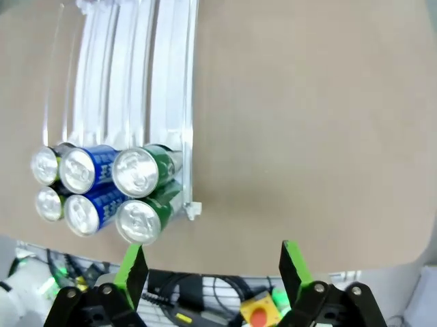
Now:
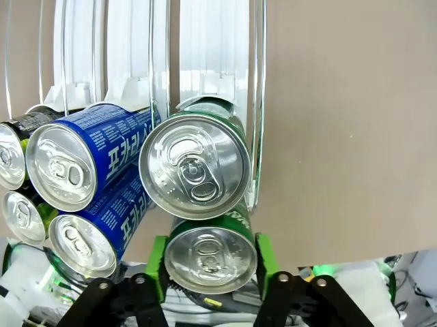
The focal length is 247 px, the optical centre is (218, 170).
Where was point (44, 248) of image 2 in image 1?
[48, 260]
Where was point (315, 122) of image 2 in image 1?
[238, 162]
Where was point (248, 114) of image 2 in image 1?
[192, 157]
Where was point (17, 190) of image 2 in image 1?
[48, 185]
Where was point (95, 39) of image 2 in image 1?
[102, 105]
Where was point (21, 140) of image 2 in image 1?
[56, 157]
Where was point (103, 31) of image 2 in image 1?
[106, 101]
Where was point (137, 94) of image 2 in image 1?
[123, 142]
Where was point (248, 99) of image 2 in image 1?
[191, 148]
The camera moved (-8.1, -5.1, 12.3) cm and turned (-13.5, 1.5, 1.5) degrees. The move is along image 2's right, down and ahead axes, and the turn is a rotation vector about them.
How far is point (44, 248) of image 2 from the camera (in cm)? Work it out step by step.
In image 1: (48, 260)
Lens distortion: too large to triangulate
Depth ~ 49.3 cm
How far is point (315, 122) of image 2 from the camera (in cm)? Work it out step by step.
In image 1: (238, 162)
Lens distortion: too large to triangulate
Depth ~ 23.6 cm
